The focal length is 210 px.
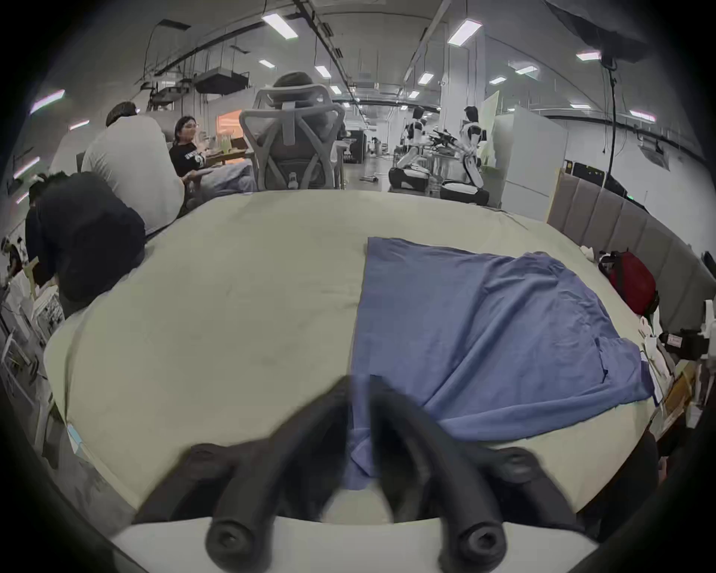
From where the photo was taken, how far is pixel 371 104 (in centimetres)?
517.4

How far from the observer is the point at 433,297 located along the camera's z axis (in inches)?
12.65

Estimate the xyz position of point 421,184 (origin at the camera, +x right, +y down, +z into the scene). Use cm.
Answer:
(108.6, -178.1, 330.8)

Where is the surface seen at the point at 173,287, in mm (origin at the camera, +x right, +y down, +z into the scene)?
(-372, 0, 321)

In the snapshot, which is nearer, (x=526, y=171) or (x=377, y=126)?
(x=526, y=171)

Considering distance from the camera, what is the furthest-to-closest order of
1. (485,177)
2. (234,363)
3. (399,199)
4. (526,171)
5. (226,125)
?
(226,125), (485,177), (526,171), (399,199), (234,363)

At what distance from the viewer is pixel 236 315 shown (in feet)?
0.908

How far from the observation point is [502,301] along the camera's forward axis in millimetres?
308

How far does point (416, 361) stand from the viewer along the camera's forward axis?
23.0cm

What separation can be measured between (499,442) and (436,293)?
0.783ft

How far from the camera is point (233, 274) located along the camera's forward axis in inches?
14.07

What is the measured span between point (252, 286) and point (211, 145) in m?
2.220

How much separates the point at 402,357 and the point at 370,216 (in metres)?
0.499

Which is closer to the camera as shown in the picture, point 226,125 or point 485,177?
point 485,177

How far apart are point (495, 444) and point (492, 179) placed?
12.627ft

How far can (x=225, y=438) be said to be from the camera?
0.474 feet

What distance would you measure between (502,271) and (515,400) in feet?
0.914

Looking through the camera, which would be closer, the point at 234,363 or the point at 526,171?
the point at 234,363

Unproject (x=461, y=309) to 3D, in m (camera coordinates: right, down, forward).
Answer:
(0.157, 0.034, 0.298)

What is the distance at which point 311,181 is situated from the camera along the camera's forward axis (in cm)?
111.0

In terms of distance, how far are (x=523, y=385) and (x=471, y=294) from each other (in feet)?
0.568

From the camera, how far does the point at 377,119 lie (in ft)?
17.906

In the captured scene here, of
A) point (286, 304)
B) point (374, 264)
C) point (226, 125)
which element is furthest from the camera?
point (226, 125)
